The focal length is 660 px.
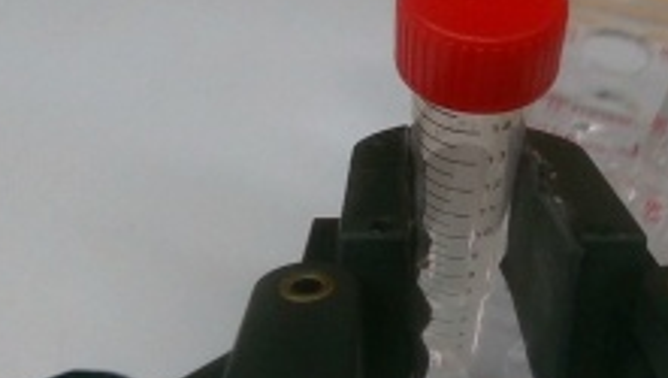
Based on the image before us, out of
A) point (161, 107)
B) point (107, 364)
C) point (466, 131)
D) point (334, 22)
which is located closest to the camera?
point (466, 131)

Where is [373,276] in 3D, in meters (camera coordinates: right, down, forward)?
(0.005, 0.010, 0.075)

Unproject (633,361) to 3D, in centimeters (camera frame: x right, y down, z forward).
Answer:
(3.5, 2.0, 7.6)

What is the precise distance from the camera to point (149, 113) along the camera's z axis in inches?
9.92

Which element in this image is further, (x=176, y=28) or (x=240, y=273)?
(x=176, y=28)

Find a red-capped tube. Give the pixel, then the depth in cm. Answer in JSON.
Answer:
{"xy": [473, 152], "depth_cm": 7.3}

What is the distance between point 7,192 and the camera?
0.770 feet

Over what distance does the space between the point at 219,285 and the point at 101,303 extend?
35mm

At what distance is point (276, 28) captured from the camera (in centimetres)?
27.4

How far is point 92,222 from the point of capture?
0.225 metres

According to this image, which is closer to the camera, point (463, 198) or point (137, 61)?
point (463, 198)

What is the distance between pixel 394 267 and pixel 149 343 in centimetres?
14.2

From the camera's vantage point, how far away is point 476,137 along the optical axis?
7.0 centimetres

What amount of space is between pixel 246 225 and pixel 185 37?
0.098 m

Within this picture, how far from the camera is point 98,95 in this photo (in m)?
0.260

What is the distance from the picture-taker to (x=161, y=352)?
19.6 cm

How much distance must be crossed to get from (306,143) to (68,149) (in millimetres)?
85

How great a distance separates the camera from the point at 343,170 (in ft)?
0.749
